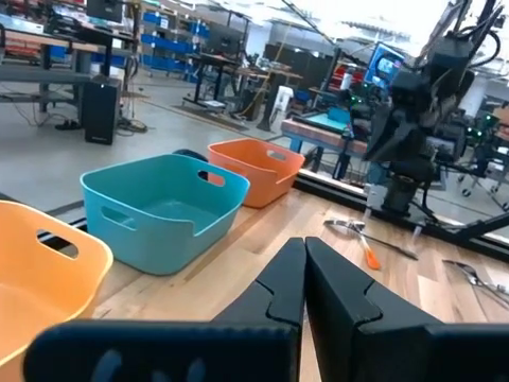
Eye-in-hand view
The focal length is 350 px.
the yellow bin at (13, 288) offset left or right of the jaws:
24 cm to the left
TCP approach offset of the yellow bin at (13, 288):
15 cm
the yellow bin at (13, 288) vertical offset from gripper line, tool frame:
12 cm down
